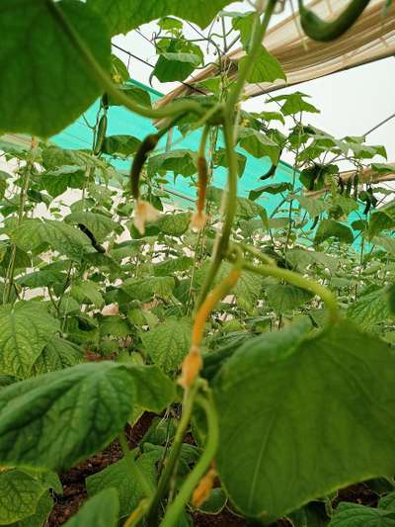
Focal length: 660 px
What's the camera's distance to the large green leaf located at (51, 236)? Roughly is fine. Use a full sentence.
The z-distance from the camera to the large green leaf located at (51, 236) is 1.6m.
